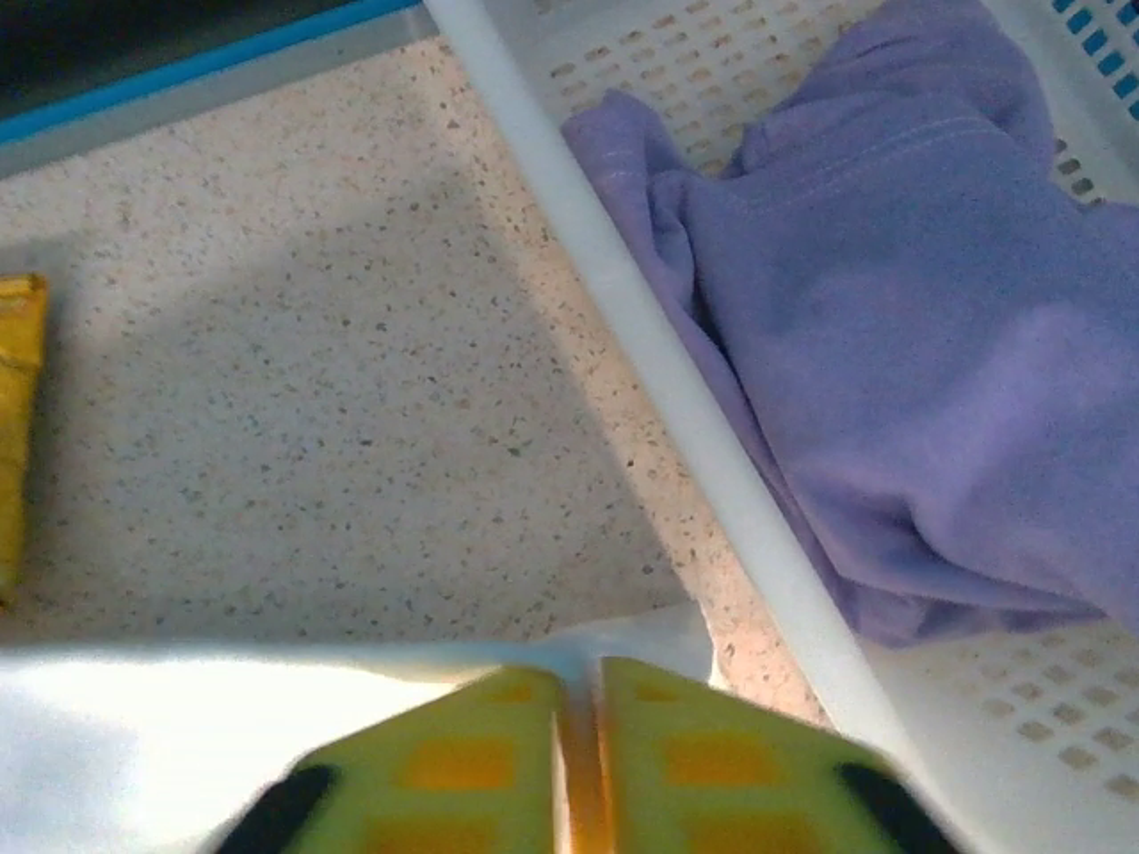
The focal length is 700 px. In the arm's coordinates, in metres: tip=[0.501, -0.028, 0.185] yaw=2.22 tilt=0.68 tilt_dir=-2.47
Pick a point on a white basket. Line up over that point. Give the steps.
White basket: at (1015, 730)
Where the gripper would land: (589, 627)
Error right in the image ≈ 0.117 m
Error up in the image ≈ -0.026 m
Image right, in the arm's axes = (cos(yaw), sin(yaw)) = (cos(2.22), sin(2.22)) = (-0.605, 0.797)
Image up, in the arm's axes = (-sin(yaw), cos(yaw)) = (-0.797, -0.605)
Move = error right · image right + error up · image up = 0.117 · (-0.605, 0.797) + (-0.026) · (-0.797, -0.605) = (-0.050, 0.109) m
Goal = tip + move = (0.501, -0.028) + (-0.050, 0.109) = (0.451, 0.081) m
Length of the move = √((-0.050)² + 0.109²) = 0.120 m
Already lined up (within 0.02 m)? 0.120 ≥ 0.02, so no
